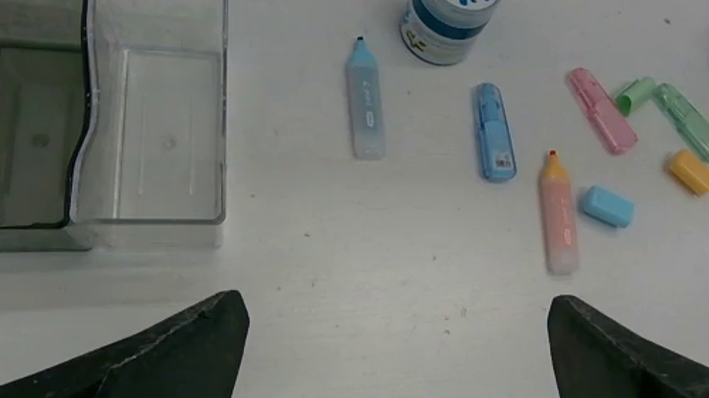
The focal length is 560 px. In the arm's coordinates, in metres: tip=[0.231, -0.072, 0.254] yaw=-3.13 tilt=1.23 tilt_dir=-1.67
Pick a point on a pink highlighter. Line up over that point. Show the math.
Pink highlighter: pixel (618, 138)
Going straight down, the gripper lands at: (302, 380)
Gap right in the picture ≈ 0.252 m
Gap up in the picture ≈ 0.209 m
Picture right, in the arm's axes = (cos(yaw), sin(yaw)) = (cos(-3.13), sin(-3.13)) = (-1.000, -0.012)
Picture up, in the arm's axes = (-sin(yaw), cos(yaw)) = (0.012, -1.000)
Move = gap right × picture right + gap up × picture up = 0.252 × (-1.000, -0.012) + 0.209 × (0.012, -1.000) = (-0.249, -0.212) m
New position = tip + move = (0.231, -0.072) + (-0.249, -0.212) = (-0.018, -0.284) m
Distance to move = √((-0.249)² + (-0.212)²) = 0.327 m
Lined up to begin with (within 0.02 m)? 0.327 ≥ 0.02, so no
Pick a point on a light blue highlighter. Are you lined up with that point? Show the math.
Light blue highlighter: pixel (600, 203)
Going straight down, the gripper lands at: (302, 380)
Gap right in the picture ≈ 0.226 m
Gap up in the picture ≈ 0.144 m
Picture right, in the arm's axes = (cos(yaw), sin(yaw)) = (cos(-3.13), sin(-3.13)) = (-1.000, -0.012)
Picture up, in the arm's axes = (-sin(yaw), cos(yaw)) = (0.012, -1.000)
Move = gap right × picture right + gap up × picture up = 0.226 × (-1.000, -0.012) + 0.144 × (0.012, -1.000) = (-0.224, -0.147) m
New position = tip + move = (0.231, -0.072) + (-0.224, -0.147) = (0.007, -0.219) m
Distance to move = √((-0.224)² + (-0.147)²) = 0.268 m
Lined up (within 0.02 m)? 0.268 ≥ 0.02, so no
